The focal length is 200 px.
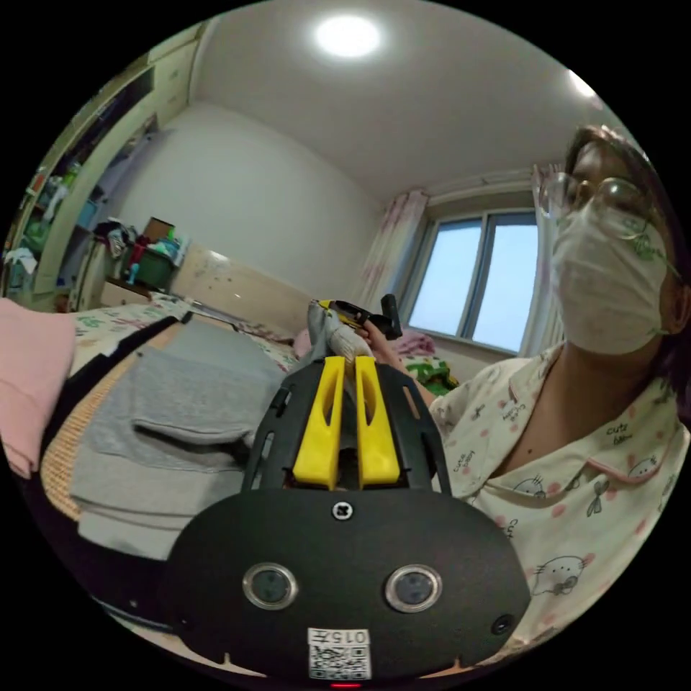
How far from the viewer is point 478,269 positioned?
1909mm

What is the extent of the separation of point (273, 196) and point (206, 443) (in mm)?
2997

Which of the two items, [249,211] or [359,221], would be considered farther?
[359,221]

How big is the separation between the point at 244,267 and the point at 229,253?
0.905ft

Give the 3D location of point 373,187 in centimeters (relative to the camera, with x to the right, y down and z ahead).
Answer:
(42.4, -265.9, 260.8)

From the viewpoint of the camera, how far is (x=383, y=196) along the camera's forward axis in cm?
273.8

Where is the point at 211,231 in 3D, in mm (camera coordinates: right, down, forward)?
(-1673, -1495, 1898)

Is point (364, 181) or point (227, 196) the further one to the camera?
point (364, 181)

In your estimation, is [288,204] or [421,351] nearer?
[421,351]

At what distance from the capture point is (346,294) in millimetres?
3052

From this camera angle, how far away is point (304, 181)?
7.281ft

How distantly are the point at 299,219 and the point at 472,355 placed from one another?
2703 millimetres

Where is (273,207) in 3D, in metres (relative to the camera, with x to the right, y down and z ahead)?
(-0.975, -1.916, 2.171)

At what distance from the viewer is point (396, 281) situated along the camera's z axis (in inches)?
99.19

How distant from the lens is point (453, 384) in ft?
4.81

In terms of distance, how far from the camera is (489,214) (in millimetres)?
1844

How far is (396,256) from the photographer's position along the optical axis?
2.42 metres

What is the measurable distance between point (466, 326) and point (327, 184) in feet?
9.03

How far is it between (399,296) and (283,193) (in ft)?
7.00

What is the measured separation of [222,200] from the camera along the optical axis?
1818 mm

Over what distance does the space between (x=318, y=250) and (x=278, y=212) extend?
0.78m
